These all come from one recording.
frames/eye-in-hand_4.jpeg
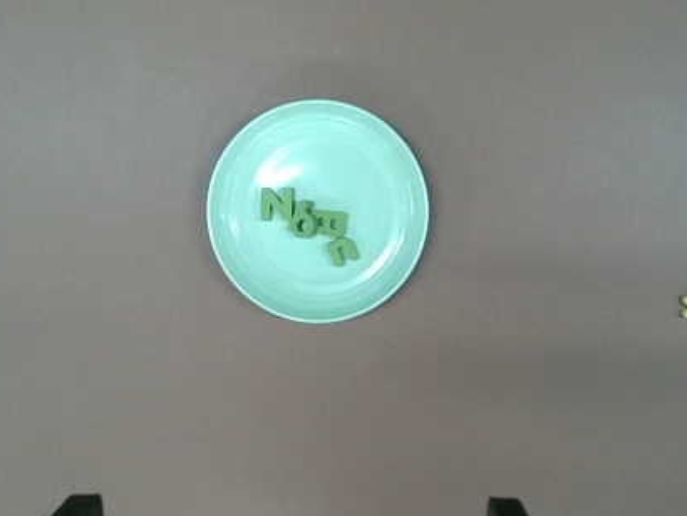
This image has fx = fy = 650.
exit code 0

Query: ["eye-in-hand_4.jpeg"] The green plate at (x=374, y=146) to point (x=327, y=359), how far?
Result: Roughly 8.1 in.
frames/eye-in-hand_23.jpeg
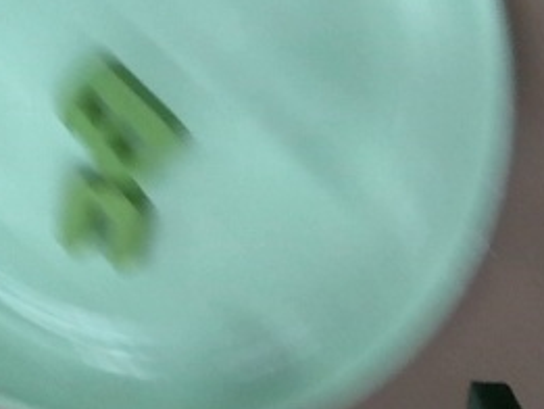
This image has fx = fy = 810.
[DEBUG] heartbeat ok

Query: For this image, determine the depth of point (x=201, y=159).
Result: Roughly 8.5 in.
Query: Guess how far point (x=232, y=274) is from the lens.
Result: Roughly 8.9 in.
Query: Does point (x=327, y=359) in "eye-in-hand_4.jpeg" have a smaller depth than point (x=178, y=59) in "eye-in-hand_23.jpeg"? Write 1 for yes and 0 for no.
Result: 0
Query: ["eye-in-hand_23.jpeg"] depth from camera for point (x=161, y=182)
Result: Roughly 8.7 in.
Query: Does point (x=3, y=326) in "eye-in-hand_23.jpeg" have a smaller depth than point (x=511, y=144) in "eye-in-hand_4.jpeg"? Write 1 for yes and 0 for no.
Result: 1
